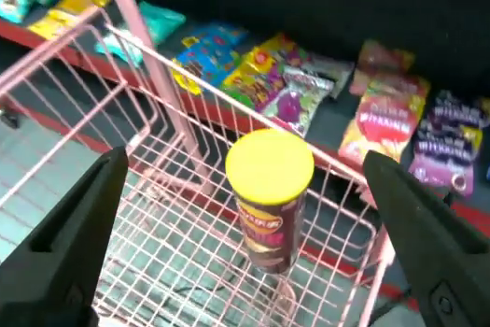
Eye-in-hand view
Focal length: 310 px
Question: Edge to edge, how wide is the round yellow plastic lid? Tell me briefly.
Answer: That'd be about 2.6 inches.

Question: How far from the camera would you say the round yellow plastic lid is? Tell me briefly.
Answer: That's 9.4 inches.

